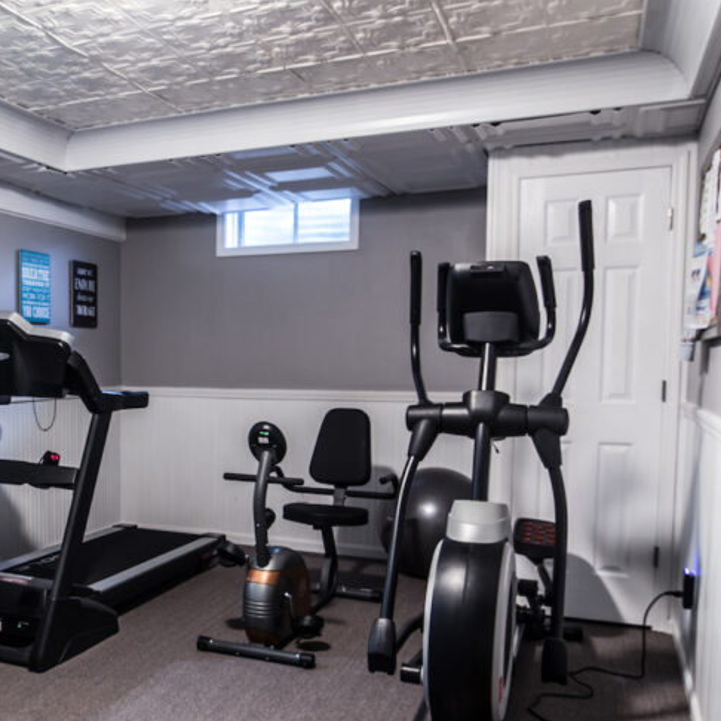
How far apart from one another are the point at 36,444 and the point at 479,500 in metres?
3.24

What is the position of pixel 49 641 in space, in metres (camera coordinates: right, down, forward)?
(-1.28, 1.16, 3.05)

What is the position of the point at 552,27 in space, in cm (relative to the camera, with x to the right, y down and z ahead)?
(68, -118, 308)

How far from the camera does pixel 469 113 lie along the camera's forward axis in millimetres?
3614

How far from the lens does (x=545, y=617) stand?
134 inches

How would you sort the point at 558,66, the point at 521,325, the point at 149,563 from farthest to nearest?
the point at 149,563
the point at 558,66
the point at 521,325

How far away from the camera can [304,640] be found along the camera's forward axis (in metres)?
3.52

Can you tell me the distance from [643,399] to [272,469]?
1801mm

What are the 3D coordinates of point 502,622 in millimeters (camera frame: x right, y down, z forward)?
(407, 773, 2299)

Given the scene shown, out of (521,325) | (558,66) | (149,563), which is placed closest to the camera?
(521,325)

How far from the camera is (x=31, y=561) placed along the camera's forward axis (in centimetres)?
438

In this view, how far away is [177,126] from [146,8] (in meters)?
1.27

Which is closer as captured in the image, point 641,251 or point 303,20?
point 303,20

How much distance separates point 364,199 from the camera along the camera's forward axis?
520 cm

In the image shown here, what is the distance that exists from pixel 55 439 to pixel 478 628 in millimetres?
3517

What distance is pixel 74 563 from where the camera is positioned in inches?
128

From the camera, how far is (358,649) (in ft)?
11.3

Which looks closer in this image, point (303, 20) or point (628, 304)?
point (303, 20)

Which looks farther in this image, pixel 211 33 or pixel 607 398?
pixel 607 398

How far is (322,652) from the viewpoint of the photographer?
3391 mm

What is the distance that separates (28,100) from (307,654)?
2.82 m

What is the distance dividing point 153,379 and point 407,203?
7.14 ft

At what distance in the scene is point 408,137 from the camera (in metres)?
3.83
